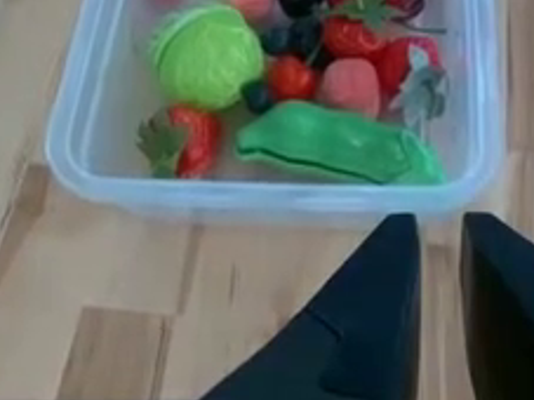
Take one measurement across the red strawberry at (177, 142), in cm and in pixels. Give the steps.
True span ≈ 3.7 cm
Opposite edges: (139, 142), (219, 142)
Span in the image = 219 - 139 = 80 px
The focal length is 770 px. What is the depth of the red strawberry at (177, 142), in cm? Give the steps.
Depth = focal length * true span / span in the image = 770 * 3.7 / 80 = 35.6 cm
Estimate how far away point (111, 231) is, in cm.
33.6
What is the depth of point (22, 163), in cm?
35.2
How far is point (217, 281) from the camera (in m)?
0.33
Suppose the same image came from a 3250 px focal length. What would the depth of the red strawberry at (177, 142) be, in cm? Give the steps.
Depth = focal length * true span / span in the image = 3250 * 3.7 / 80 = 150.3 cm
